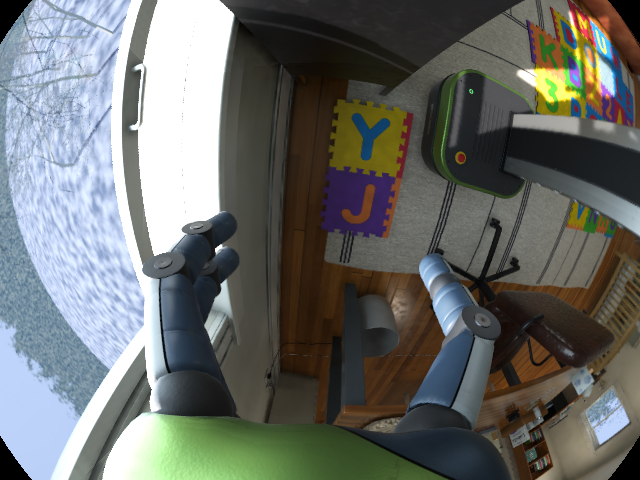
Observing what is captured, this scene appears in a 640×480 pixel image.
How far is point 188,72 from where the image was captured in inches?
11.82

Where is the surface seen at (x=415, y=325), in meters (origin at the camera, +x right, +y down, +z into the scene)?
(0.669, 0.599, 1.410)

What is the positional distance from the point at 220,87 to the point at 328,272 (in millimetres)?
1073

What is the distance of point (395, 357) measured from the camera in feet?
5.21

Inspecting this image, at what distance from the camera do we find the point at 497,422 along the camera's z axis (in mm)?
633

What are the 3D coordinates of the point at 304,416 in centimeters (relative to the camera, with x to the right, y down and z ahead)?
(-12.2, 139.0, 140.1)

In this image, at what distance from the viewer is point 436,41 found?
0.838 feet

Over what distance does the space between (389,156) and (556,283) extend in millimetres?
1931

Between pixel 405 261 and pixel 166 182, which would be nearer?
pixel 166 182

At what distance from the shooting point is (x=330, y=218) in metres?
1.10

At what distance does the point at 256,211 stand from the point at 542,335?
1.05 metres

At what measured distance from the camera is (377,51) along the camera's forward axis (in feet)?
1.23

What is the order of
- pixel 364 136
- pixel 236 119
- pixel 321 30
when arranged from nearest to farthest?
pixel 321 30 < pixel 236 119 < pixel 364 136

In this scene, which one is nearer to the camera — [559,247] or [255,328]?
[255,328]

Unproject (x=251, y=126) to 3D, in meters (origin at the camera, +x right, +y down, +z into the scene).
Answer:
(-0.202, -0.334, 0.588)

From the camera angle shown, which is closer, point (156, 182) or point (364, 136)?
point (156, 182)

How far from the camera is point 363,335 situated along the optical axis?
50.54 inches

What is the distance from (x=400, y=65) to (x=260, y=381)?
1570 mm

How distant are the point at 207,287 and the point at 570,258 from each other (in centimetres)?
239.3

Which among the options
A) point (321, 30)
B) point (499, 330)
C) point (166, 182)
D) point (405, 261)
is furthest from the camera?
point (405, 261)

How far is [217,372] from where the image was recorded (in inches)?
1.71

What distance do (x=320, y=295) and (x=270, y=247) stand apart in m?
0.49

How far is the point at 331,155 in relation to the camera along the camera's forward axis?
3.219ft
